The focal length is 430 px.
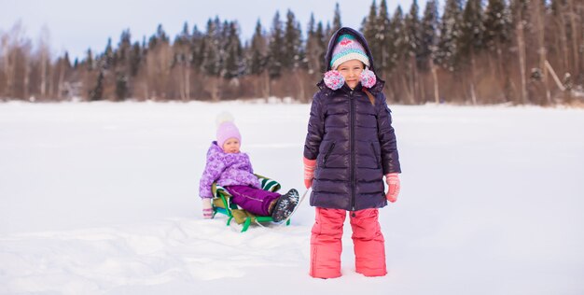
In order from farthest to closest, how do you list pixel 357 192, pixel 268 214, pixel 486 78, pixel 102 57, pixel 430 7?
pixel 102 57 → pixel 430 7 → pixel 486 78 → pixel 268 214 → pixel 357 192

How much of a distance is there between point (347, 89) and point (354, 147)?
36 centimetres

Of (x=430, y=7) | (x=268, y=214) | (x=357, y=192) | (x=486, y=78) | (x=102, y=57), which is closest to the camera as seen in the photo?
(x=357, y=192)

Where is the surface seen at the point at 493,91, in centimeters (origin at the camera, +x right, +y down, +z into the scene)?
(1525, -419, 3244)

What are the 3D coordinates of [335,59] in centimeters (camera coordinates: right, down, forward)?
(27, -54, 264)

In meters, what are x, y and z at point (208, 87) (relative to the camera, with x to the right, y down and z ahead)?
(-9.95, -7.17, 51.19)

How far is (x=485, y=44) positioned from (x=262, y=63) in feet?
83.7

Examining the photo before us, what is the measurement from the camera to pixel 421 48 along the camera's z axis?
4500 cm

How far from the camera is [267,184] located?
432 cm

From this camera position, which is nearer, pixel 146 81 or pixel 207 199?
pixel 207 199

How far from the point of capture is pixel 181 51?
57.8 m

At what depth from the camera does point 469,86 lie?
36.0 metres

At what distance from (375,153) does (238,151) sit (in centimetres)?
208

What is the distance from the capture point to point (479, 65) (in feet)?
119

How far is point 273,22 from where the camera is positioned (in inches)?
2126

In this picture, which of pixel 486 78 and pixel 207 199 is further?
pixel 486 78

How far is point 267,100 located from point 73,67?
49.5 metres

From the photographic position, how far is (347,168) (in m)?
2.49

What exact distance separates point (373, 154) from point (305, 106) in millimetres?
31834

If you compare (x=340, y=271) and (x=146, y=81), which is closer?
(x=340, y=271)

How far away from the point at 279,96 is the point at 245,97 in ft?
16.1

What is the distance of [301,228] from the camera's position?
376 cm

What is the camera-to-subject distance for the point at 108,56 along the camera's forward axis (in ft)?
216
